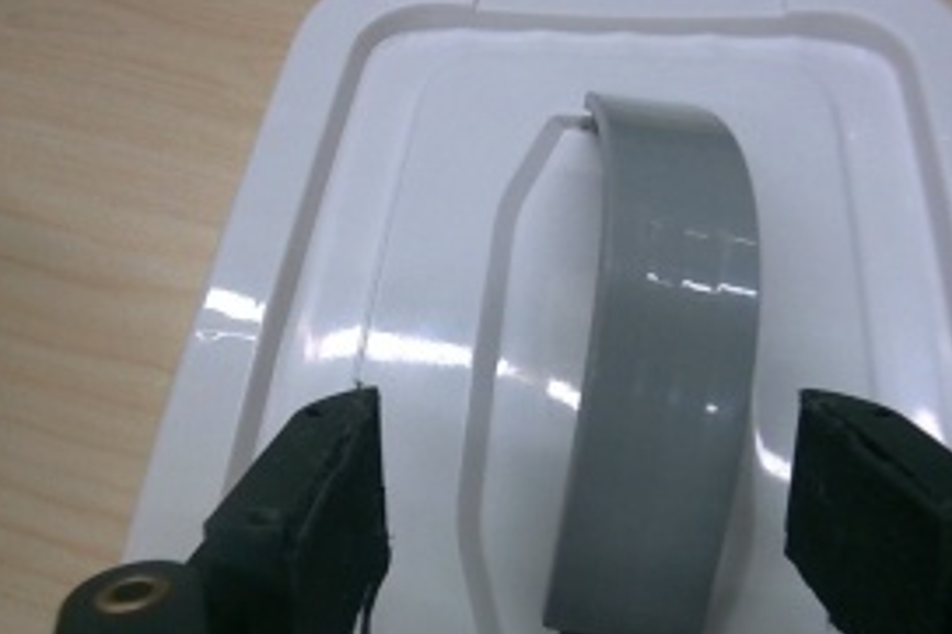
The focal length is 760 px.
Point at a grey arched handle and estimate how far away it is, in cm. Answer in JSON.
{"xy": [670, 376], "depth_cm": 11.1}
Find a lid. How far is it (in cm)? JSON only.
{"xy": [362, 236], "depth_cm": 16.9}
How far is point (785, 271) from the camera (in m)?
0.163
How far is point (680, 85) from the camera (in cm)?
19.0
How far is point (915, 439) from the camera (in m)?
0.083
